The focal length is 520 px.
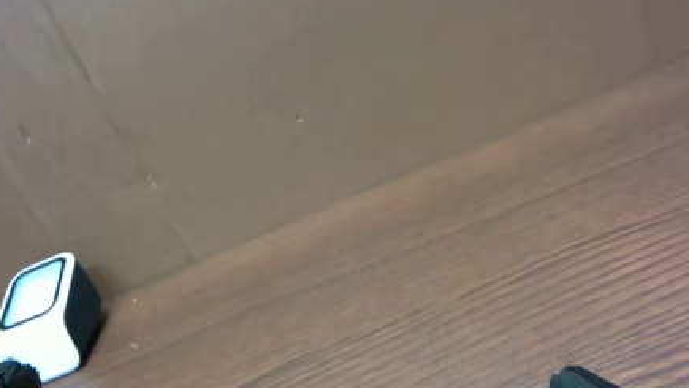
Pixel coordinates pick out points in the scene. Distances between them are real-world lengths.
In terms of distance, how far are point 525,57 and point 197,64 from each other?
377 mm

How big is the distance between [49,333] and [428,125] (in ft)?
1.56

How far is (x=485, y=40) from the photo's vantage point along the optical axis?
1.977ft

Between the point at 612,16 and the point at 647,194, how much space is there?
0.911 feet

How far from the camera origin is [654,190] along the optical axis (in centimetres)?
43.5

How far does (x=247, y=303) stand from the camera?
512 millimetres

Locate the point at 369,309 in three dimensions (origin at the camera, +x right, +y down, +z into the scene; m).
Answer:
(0.020, 0.097, 0.432)

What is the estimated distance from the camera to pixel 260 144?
607 mm

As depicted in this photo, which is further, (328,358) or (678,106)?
(678,106)

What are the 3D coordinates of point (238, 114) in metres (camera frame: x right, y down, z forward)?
(-0.124, -0.092, 0.591)

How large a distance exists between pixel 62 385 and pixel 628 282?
517mm

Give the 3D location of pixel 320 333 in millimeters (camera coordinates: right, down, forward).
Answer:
(-20, 116, 427)

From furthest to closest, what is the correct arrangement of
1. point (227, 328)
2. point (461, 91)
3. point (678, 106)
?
point (461, 91), point (678, 106), point (227, 328)

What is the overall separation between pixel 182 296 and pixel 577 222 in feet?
1.35

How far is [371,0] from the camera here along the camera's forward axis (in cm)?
56.9

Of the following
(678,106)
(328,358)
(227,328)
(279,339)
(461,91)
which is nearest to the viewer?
(328,358)

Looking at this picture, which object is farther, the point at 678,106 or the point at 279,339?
the point at 678,106

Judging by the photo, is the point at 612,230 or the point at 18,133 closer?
the point at 612,230

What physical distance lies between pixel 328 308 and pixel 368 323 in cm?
5.1

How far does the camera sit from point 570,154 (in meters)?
0.54

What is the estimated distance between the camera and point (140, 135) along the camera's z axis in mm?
583

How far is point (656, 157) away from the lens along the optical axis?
47.6 cm

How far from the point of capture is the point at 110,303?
0.63 metres
